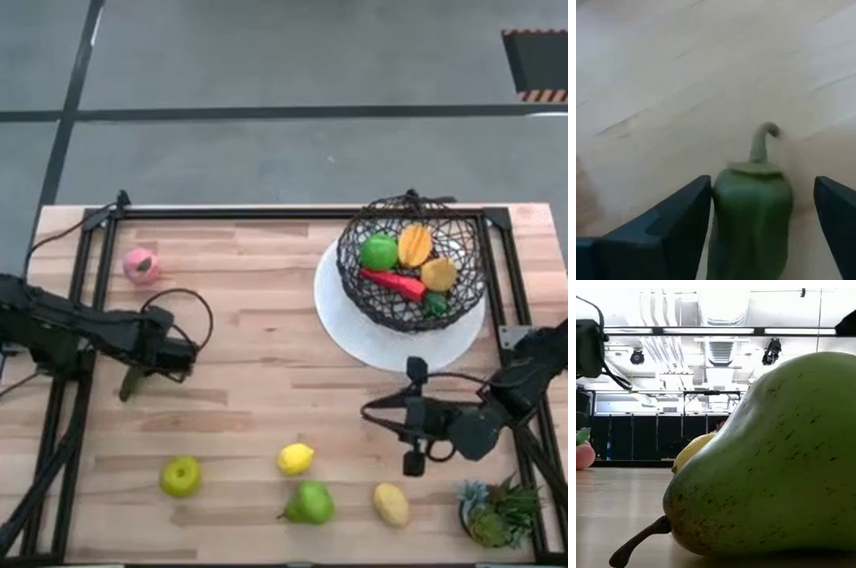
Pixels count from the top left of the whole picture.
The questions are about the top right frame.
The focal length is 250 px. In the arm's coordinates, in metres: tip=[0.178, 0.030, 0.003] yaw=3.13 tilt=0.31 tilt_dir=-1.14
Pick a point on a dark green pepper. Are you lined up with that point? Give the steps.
Dark green pepper: pixel (751, 214)
Where the gripper would land: (764, 186)
Gap right in the image ≈ -0.004 m
Gap up in the image ≈ -0.009 m
Image right, in the arm's axes = (cos(yaw), sin(yaw)) = (cos(3.13), sin(3.13)) = (-1.000, 0.012)
Image up, in the arm's axes = (-sin(yaw), cos(yaw)) = (-0.012, -1.000)
Move = gap right · image right + gap up · image up = -0.004 · (-1.000, 0.012) + (-0.009) · (-0.012, -1.000) = (0.004, 0.009) m
Target = tip + move = (0.178, 0.030) + (0.004, 0.009) = (0.182, 0.039) m
Length of the move = √(0.004² + 0.009²) = 0.010 m
Lined up (within 0.02 m)? 0.010 < 0.02, so yes
